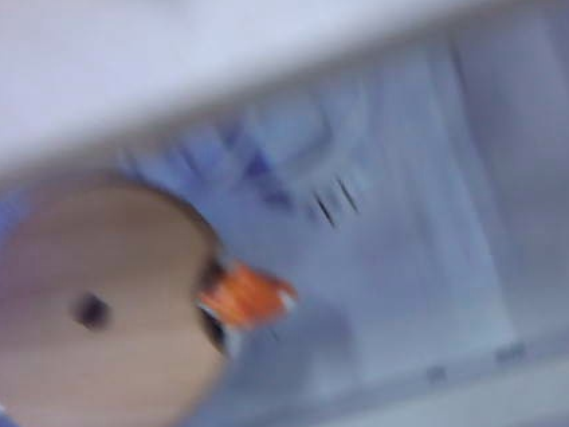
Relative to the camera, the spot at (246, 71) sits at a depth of 14.8 centimetres.
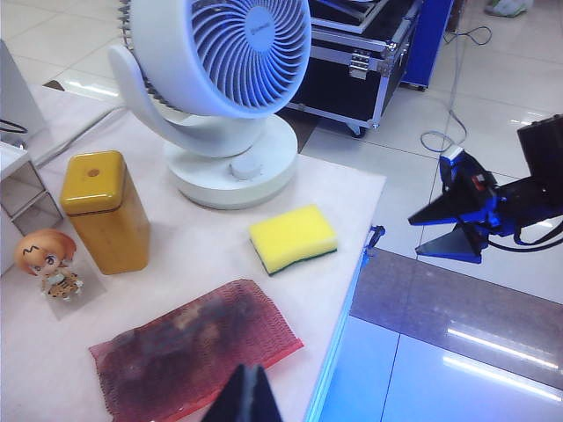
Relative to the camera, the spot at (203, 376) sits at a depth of 40.8 centimetres.
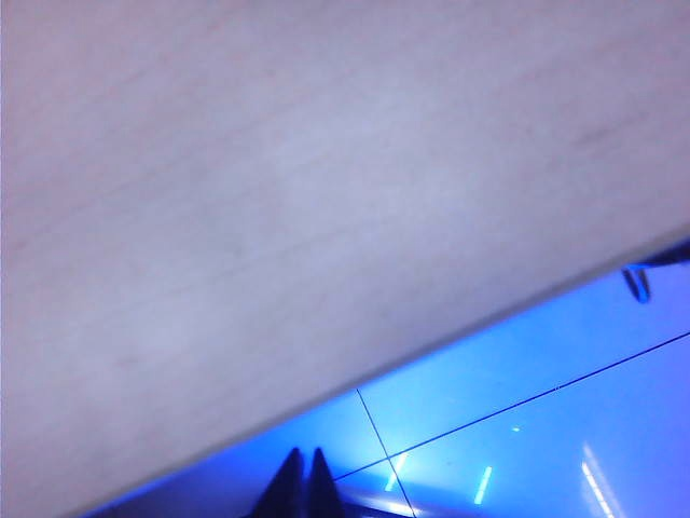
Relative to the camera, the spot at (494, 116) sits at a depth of 6.7 centimetres.
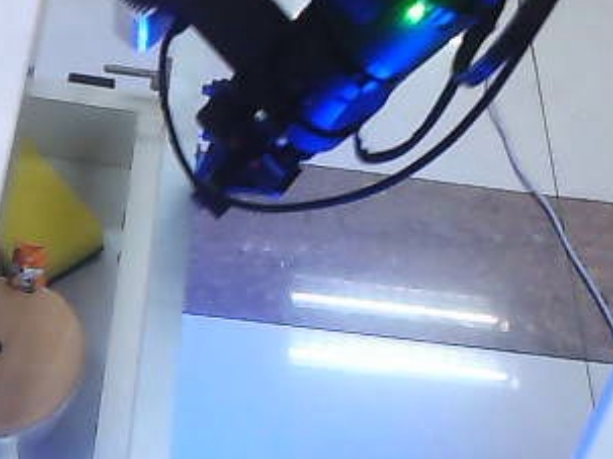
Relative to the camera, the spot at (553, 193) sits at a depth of 161.5 centimetres.
